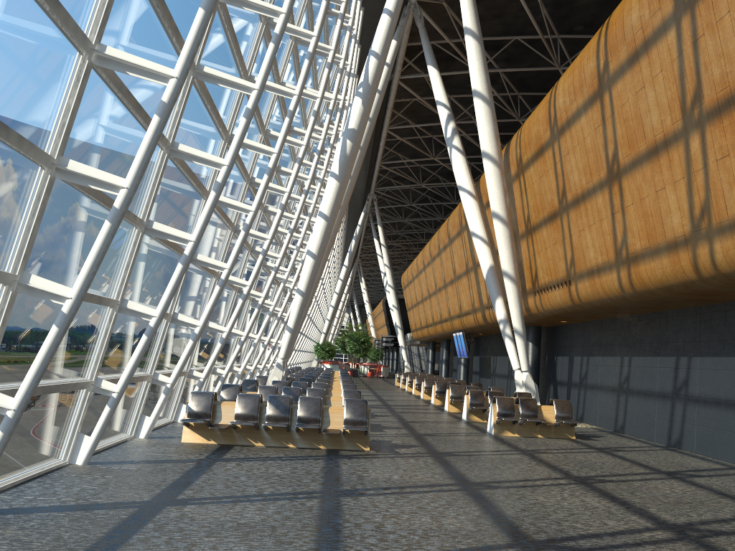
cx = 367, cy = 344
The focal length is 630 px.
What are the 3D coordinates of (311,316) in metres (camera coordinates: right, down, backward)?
(-3.40, -1.66, -38.19)

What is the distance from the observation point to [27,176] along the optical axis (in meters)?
5.57

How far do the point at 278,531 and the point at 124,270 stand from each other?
4.55 meters

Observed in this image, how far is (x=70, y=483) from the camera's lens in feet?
23.8

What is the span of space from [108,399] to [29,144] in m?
4.94

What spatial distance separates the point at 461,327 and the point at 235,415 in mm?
19641

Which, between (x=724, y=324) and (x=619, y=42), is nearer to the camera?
(x=619, y=42)

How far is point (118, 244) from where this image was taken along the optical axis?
8018 mm

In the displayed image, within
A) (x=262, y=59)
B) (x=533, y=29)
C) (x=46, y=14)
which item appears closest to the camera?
(x=46, y=14)

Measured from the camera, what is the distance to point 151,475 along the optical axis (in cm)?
796

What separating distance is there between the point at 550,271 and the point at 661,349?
340 cm

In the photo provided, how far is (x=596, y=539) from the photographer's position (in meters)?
6.02

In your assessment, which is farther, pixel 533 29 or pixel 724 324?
pixel 533 29

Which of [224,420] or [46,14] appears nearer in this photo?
[46,14]

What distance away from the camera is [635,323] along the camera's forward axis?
52.0 feet

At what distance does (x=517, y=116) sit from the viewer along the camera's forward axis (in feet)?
118

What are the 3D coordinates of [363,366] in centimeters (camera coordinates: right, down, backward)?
(-32, 187, -5181)

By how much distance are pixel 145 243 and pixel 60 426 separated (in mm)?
2751

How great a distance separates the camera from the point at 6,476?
22.8 ft

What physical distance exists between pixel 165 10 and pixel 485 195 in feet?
50.0

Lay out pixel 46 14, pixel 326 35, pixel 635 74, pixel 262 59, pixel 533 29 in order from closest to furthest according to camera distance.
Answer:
pixel 46 14 < pixel 635 74 < pixel 262 59 < pixel 326 35 < pixel 533 29

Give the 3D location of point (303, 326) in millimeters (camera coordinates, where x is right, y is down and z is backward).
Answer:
(-3560, -1015, -35463)

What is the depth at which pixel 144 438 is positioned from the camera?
36.3 ft
